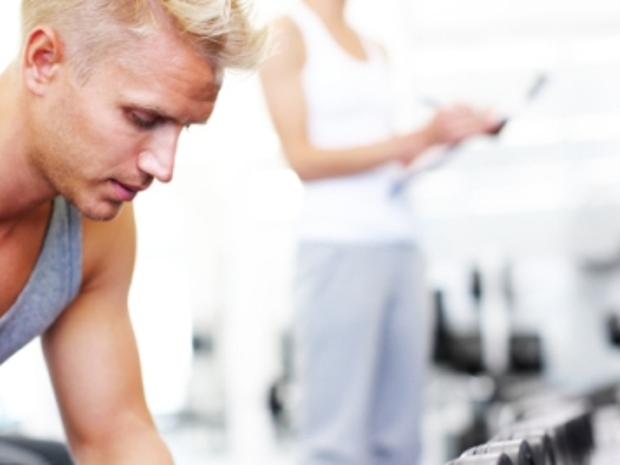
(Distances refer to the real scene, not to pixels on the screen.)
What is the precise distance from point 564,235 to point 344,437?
18.6ft

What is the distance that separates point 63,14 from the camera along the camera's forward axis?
4.40ft

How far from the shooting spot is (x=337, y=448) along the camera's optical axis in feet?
7.09

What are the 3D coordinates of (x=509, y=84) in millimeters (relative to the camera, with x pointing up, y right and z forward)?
(870, 1173, 7167)

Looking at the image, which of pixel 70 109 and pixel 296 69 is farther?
pixel 296 69

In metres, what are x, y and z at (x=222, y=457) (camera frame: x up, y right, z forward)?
(-1.19, -0.46, 6.37)

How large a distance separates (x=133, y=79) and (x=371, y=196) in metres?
1.02

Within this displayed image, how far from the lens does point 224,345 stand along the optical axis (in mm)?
6314

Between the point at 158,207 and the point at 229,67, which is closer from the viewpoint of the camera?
the point at 229,67

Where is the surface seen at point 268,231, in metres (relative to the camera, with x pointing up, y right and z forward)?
(0.00, -0.22, 6.23)

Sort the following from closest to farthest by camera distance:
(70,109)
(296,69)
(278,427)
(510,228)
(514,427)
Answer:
(70,109) → (514,427) → (296,69) → (278,427) → (510,228)

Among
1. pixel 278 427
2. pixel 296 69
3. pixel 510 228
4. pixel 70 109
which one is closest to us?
pixel 70 109

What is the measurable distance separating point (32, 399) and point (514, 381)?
7.74ft

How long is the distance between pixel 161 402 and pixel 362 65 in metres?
4.26

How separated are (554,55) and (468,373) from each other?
2.36 meters

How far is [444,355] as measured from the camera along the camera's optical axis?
548cm

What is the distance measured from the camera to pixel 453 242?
24.3 feet

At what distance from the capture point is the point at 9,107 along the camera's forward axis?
139 cm

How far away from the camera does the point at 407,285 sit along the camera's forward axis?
7.59ft

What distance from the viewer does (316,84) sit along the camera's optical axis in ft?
7.56

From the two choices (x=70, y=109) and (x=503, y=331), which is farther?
(x=503, y=331)

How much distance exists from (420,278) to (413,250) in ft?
0.21

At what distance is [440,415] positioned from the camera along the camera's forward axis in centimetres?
700
